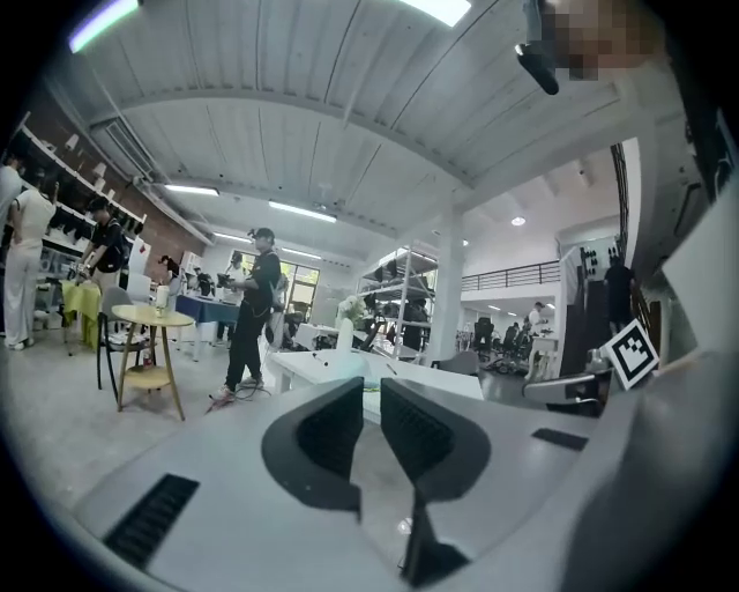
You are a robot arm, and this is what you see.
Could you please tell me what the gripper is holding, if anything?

Nothing; its jaws are empty.

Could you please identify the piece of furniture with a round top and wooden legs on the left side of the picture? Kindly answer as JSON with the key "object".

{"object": "round two-tier wooden side table"}

I want the depth gap: how far behind the table at [319, 369] is the surface at [400, 236]? Report lengths in m. Answer in a sentence.

The depth gap between the table at [319, 369] and the farther surface at [400, 236] is 2.92 metres.

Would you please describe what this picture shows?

A fisheye view past a gripper's dark jaws shows a bright, high-ceilinged workspace with several people standing or working among tables, shelves and equipment.

Say the depth of the surface at [370, 193]. Report lengths in m. Answer in a sentence.

Measured from the camera, the surface at [370, 193] is 2.60 metres away.

